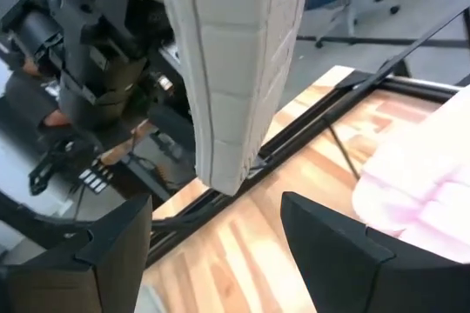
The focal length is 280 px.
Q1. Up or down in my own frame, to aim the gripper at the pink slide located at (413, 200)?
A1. Down

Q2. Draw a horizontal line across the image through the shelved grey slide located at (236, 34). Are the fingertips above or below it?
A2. Below

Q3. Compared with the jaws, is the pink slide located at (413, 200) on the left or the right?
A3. Right

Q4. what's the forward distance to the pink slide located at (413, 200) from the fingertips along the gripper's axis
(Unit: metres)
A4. 0.175 metres

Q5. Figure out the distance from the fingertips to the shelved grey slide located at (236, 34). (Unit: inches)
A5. 2.4 inches

